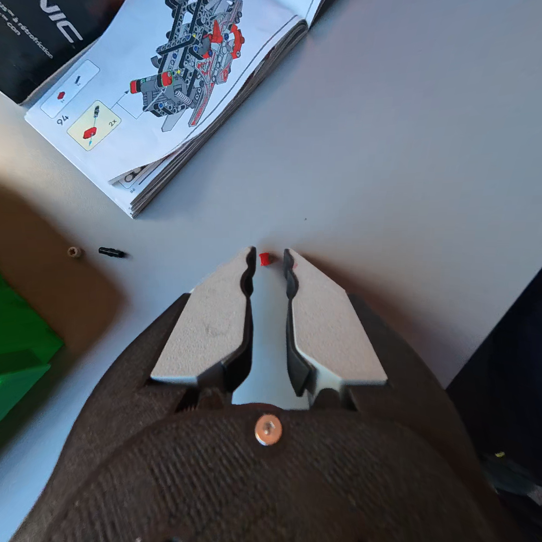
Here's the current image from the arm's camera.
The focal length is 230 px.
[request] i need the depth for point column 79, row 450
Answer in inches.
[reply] 2.0 inches
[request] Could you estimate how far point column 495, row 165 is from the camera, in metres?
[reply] 0.157 metres
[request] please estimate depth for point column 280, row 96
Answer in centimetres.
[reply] 17.3 centimetres
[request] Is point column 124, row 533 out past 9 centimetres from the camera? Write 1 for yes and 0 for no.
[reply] 0
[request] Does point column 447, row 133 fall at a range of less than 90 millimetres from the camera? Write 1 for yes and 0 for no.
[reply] 0
